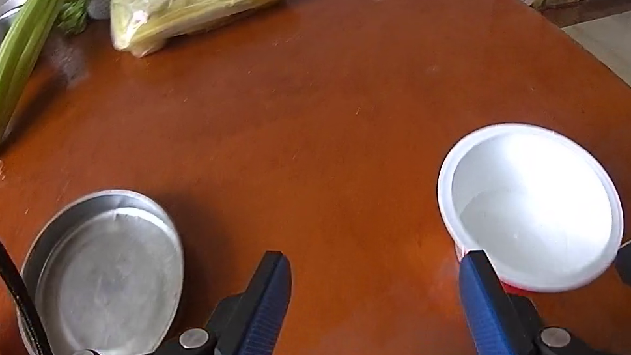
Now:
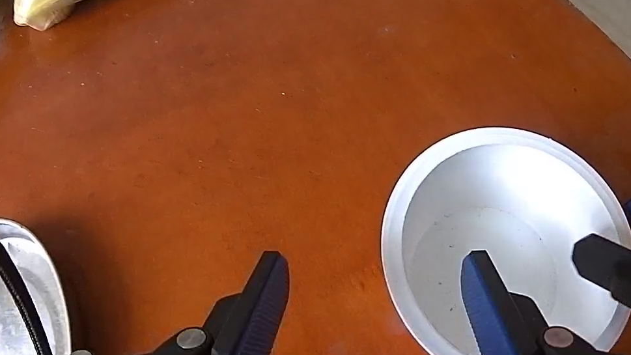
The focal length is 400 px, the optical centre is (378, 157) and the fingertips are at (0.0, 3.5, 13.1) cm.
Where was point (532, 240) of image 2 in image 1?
[550, 219]
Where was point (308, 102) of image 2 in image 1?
[375, 118]
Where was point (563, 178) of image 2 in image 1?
[570, 162]
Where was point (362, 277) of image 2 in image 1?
[419, 237]
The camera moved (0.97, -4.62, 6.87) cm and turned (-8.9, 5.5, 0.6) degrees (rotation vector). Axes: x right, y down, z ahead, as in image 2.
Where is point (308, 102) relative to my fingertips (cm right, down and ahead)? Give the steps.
Match in image 1: (375, 118)
Lens distortion: small
With the camera's turn undone = (375, 118) rotated by (8.9, -5.5, -0.6) degrees = (335, 54)
Disparity in y = 54 - 102 = -48 px
Pixels from centre = 54 - 157 = -103 px
Depth = (focal length * move down - pixels from centre * move ahead) / disparity = (400 * (-4.62) - (-103) * 6.87) / (-48) = (-1848 - (-707.61)) / (-48) = -1140.39 / (-48) = 23.8 cm
Right of the camera = (x - centre x) * depth / focal length = (308 - 378) * 23.8 / 400 = -4.2 cm
Down from the camera = (y - centre y) * depth / focal length = (102 - 157) * 23.8 / 400 = -3.3 cm
Offset = (right, down, depth) - fingertips = (-4.2, -3.3, 23.8) - (0.0, 3.5, 13.1) = (-4.2, -6.8, 10.7) cm
Between the fingers? no
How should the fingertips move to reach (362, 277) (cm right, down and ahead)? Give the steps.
Match in image 1: (419, 237)
Lens distortion: small
With the camera's turn undone = (419, 237) rotated by (8.9, -5.5, -0.6) degrees = (380, 173)
Disparity in y = 173 - 277 = -104 px
Pixels from centre = 173 - 157 = 16 px
Depth = (focal length * move down - pixels from centre * move ahead) / disparity = (400 * (-4.62) - 16 * 6.87) / (-104) = (-1848 - 109.92) / (-104) = -1957.92 / (-104) = 18.8 cm
Right of the camera: about -0.8 cm
Down from the camera: about 5.8 cm
Offset = (right, down, depth) - fingertips = (-0.8, 5.8, 18.8) - (0.0, 3.5, 13.1) = (-0.8, 2.3, 5.7) cm
Between the fingers? no
